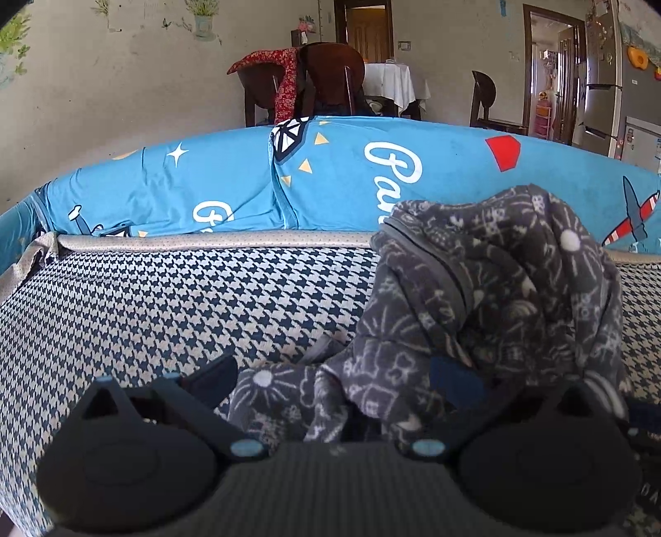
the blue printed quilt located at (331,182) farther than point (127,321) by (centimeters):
9.0
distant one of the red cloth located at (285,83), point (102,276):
red cloth located at (285,83)
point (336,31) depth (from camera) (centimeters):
291.4
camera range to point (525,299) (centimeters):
17.7
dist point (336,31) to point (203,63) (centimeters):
266.1
